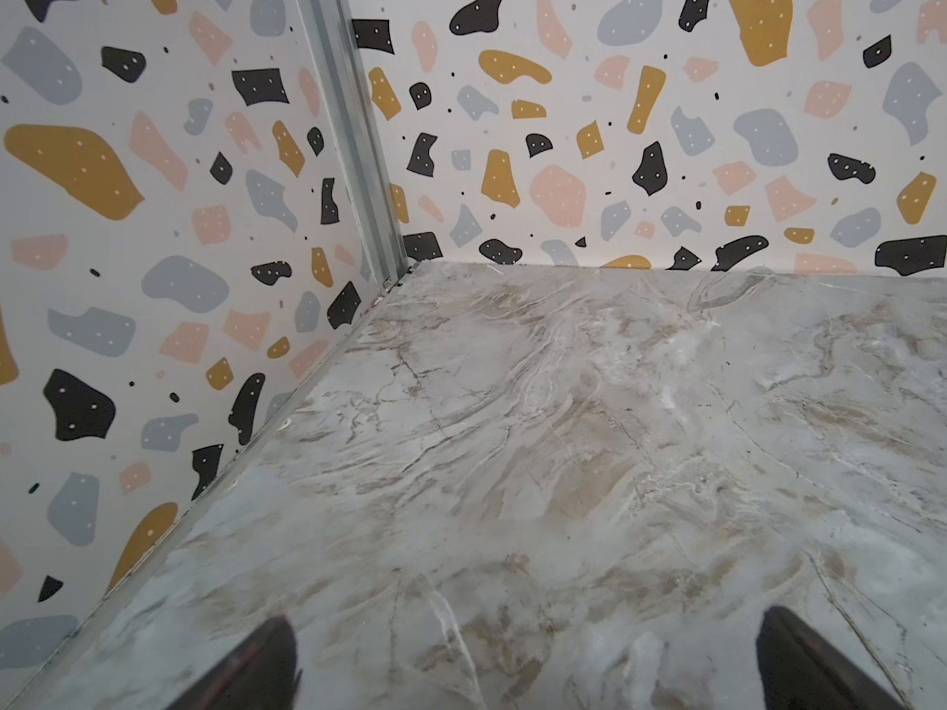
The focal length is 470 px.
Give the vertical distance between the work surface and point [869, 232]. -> 0.8 inches
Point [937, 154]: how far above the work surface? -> 3.3 inches
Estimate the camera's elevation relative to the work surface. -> 8.2 inches
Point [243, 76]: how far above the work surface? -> 7.1 inches
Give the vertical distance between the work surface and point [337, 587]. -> 0.0 inches
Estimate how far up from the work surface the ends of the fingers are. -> 4.4 inches
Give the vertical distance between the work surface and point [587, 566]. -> 0.0 inches
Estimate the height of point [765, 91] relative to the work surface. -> 5.2 inches
